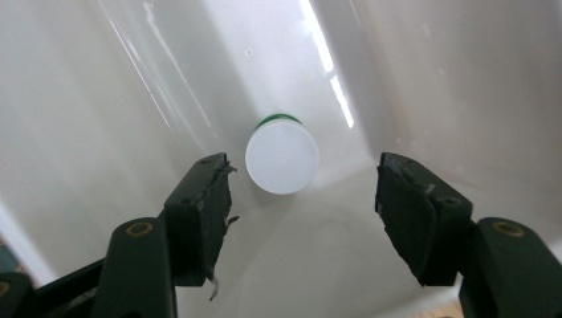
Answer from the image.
Input: Find the distance between pixel (241, 84) and the camera. (in centimeters) A rough figure will do. Say it as you would aloud.
Output: twenty centimetres
Input: Depth estimate for pixel (203, 29), please. (in centimeters) A rough figure will do. Say it as you would aloud.
Output: nineteen centimetres
Input: Pixel (218, 133) or pixel (41, 221): which one is nearer the camera?
Output: pixel (41, 221)
Input: From where this photo was taken, how far away is pixel (453, 260)? (in centimeters) A rough figure will do. Say it as you would aloud.
Output: seven centimetres
Input: Does pixel (236, 210) appear closer to the camera than pixel (422, 216) in this picture?
Output: no
